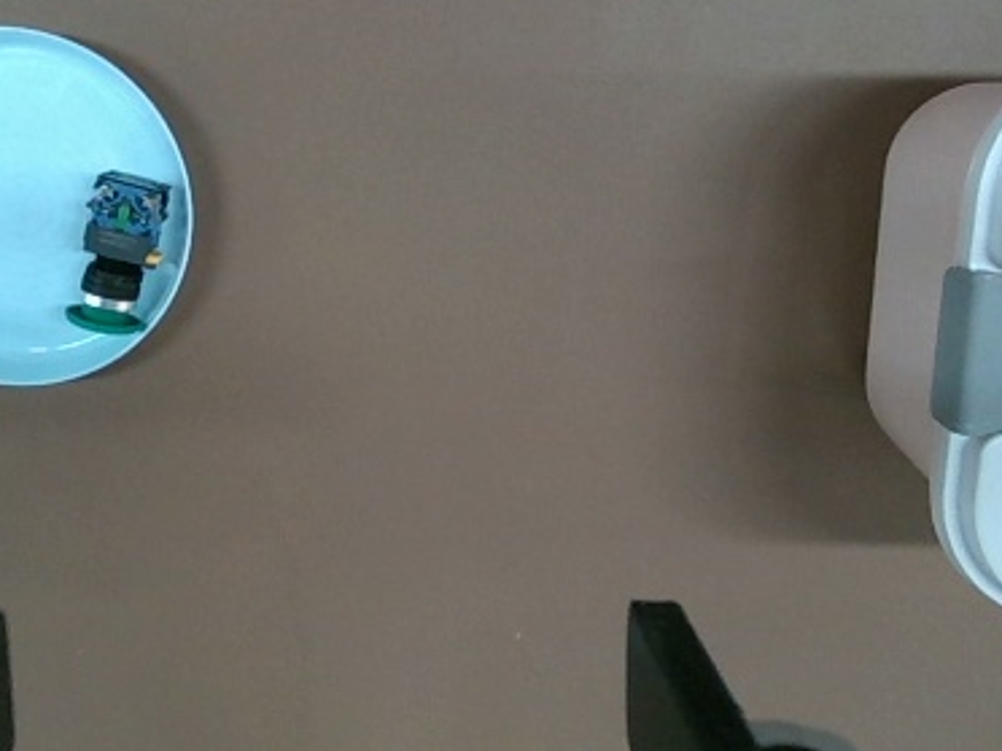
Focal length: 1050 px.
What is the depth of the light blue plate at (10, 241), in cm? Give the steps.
Actual span ~ 18.3 cm
Opposite edges: (10, 28), (10, 383)
Span in the image = 383 - 28 = 355 px
Depth = focal length * actual span / span in the image = 1050 * 18.3 / 355 = 54.1 cm
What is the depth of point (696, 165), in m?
0.536
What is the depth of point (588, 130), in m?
0.534
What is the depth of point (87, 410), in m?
0.565
